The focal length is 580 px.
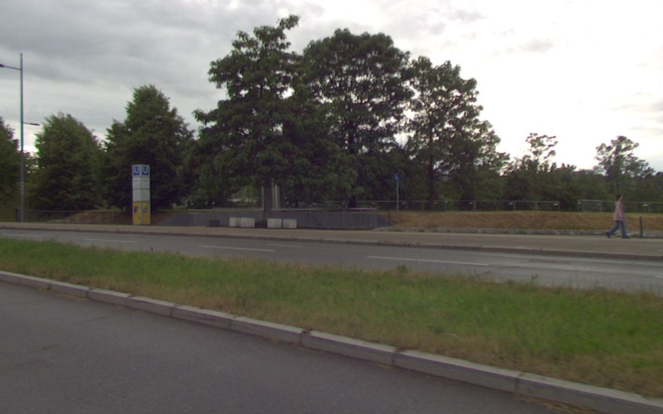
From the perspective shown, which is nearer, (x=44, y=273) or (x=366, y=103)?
(x=44, y=273)

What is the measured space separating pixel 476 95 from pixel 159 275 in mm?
38631

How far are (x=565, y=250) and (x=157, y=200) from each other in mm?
28312

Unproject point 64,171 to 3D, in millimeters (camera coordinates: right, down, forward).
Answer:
(-21992, -2837, 47304)

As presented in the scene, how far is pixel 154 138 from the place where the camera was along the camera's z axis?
37.1 metres

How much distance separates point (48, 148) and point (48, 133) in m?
1.58

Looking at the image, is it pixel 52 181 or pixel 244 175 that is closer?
pixel 244 175

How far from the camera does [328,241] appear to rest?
18.8 meters

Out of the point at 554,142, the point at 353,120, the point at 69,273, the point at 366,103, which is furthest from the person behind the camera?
the point at 554,142

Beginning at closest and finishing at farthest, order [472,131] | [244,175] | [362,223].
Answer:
1. [244,175]
2. [362,223]
3. [472,131]

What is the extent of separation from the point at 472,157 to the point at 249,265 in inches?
1381

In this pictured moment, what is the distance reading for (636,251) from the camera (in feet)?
46.0

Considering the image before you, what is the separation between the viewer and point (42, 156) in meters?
47.5

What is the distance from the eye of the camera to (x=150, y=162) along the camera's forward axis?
125ft

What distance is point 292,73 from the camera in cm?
3202

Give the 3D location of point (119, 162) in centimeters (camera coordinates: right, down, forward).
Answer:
(-1342, -279, 3638)

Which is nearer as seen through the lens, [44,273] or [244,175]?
[44,273]

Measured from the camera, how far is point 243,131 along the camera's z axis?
31860 millimetres

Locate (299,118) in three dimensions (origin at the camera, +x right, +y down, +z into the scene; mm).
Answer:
(-1598, -4277, 28721)

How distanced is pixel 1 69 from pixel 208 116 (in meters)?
13.8

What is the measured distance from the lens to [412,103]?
4381 cm

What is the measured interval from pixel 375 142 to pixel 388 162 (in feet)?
7.22

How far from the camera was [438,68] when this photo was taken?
1755 inches
